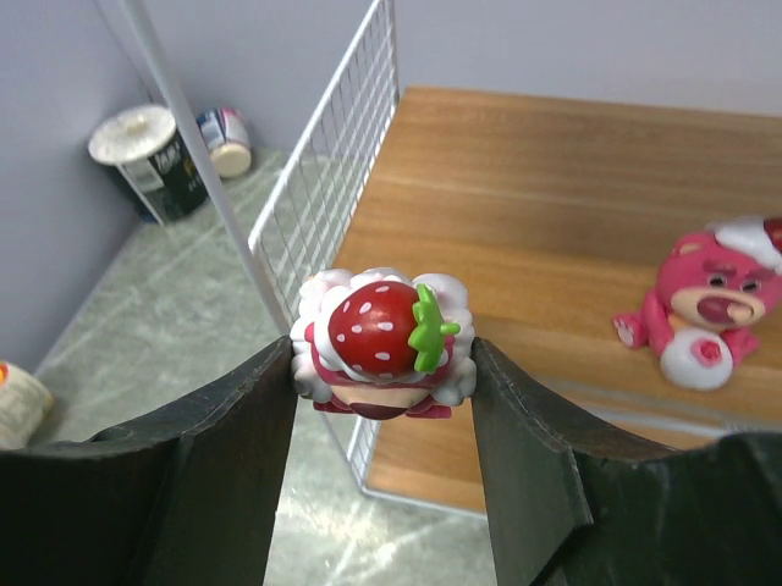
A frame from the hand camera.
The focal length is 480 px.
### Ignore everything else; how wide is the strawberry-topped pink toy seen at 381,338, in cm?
5.0 centimetres.

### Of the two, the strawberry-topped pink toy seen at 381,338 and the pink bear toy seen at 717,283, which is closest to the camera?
The strawberry-topped pink toy.

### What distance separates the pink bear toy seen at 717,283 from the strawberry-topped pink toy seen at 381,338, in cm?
11.7 centimetres.

